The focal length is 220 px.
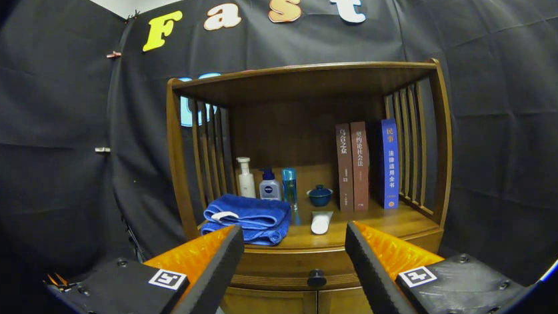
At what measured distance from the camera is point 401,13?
950mm

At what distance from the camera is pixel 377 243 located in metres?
0.105

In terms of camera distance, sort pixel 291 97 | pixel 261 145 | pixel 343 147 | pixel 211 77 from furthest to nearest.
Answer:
1. pixel 261 145
2. pixel 291 97
3. pixel 343 147
4. pixel 211 77

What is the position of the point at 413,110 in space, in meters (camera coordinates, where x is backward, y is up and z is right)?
(-0.477, 0.132, 0.346)

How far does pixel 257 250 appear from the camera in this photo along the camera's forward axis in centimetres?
39.8

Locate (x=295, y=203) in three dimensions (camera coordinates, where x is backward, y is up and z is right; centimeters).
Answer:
(-63.1, -15.7, 4.6)

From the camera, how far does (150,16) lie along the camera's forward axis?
1076 millimetres

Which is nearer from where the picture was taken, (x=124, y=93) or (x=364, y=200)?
(x=364, y=200)

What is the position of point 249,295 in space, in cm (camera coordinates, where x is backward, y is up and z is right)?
(-37.9, -34.5, -6.9)

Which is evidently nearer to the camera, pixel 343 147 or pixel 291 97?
pixel 343 147

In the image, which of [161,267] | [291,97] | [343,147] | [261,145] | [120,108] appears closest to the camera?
[161,267]

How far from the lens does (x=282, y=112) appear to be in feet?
2.399

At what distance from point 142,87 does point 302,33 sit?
103.4cm

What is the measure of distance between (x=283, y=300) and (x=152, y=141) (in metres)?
1.090

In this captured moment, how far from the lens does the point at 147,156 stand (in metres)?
1.103

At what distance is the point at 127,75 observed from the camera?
41.57 inches

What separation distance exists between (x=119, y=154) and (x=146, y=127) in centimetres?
28.5

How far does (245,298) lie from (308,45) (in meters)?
1.287

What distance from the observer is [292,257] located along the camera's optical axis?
37.5 centimetres

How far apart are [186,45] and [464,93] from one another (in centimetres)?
155.9

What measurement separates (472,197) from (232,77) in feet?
3.539

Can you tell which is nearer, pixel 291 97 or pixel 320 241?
pixel 320 241

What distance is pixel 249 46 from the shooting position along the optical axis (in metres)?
1.077
